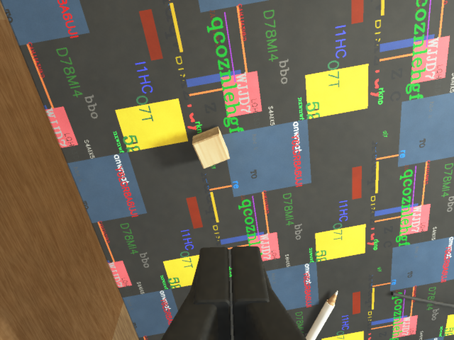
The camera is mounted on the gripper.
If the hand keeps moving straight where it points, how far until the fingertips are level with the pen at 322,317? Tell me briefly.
Something like 0.183 m.

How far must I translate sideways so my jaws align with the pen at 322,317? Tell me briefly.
Probably 0.114 m right.

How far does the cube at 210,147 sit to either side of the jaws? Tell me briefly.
0.014 m left, roughly.

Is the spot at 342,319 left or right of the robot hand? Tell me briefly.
Right, that's it.

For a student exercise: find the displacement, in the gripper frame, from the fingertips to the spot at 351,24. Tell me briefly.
Head 0.102 m right, 0.104 m up and 0.176 m forward.

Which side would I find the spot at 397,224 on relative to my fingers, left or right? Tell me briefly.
Right, that's it.

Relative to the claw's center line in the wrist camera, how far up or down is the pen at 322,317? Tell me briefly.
Offset is 0.214 m down.

